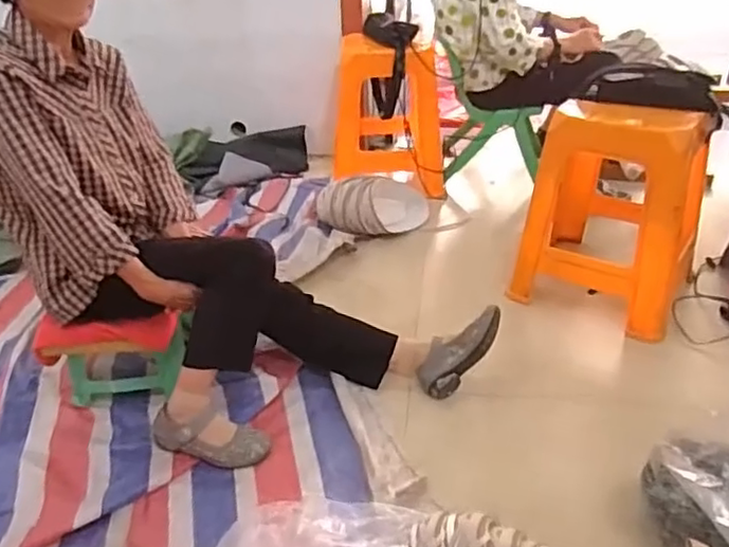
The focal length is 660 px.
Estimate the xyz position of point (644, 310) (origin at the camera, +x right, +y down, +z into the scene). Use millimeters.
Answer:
(652, 86, 1554)

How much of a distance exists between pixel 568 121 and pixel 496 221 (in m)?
0.629

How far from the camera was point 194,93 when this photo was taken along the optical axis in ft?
8.741

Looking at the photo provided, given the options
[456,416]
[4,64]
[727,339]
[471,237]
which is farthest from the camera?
[471,237]

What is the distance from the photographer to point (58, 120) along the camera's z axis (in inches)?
45.44

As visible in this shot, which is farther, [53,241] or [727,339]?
[727,339]

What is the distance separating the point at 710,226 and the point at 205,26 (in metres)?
1.906

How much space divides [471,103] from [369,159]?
403 millimetres

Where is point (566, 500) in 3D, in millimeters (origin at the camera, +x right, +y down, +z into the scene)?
(373, 420, 1228)

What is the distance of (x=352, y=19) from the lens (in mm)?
2455

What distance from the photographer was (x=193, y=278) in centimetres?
121.0

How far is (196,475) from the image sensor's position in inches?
48.46

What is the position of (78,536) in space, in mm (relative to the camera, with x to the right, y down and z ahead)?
(-493, 454, 1120)

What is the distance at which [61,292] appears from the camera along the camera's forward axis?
1218 mm

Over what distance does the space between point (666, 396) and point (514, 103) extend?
3.664 feet

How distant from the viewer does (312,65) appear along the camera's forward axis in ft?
8.422

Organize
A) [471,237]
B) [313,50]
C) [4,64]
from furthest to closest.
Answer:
[313,50], [471,237], [4,64]

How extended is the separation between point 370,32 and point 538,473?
154.7 centimetres

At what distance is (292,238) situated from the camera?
203.2cm

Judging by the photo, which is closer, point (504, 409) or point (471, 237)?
point (504, 409)

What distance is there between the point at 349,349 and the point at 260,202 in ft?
3.212

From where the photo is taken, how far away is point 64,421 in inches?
53.89
